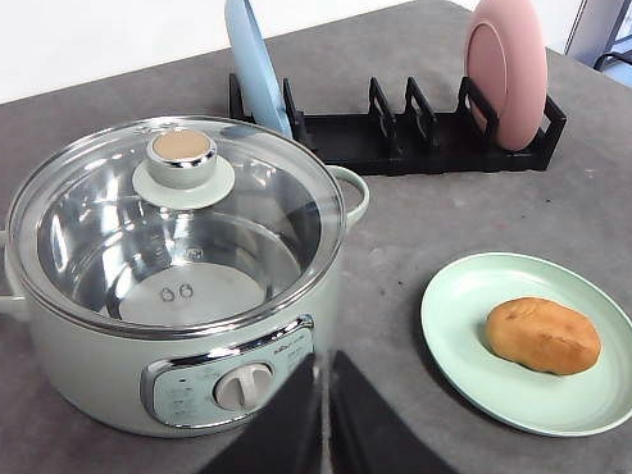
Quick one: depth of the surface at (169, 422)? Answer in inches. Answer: Around 16in.
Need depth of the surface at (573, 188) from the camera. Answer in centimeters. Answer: Around 74cm.
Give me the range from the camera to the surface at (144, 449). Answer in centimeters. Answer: Around 45cm.
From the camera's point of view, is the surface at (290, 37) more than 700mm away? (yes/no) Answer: Yes.
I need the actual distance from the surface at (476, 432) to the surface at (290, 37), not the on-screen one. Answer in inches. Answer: Around 30in.
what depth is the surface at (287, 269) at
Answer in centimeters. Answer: Around 53cm.
